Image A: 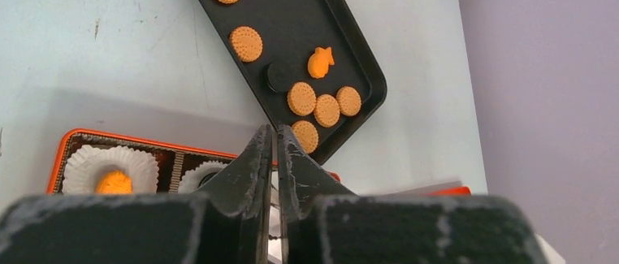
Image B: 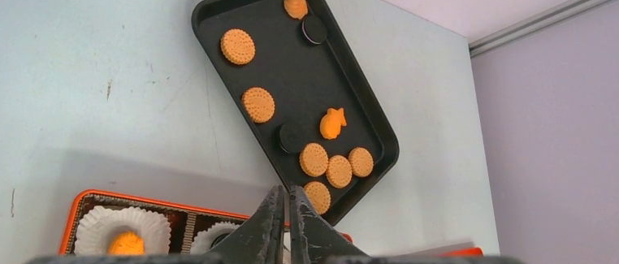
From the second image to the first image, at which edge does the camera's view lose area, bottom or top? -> top
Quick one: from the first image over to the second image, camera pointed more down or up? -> up
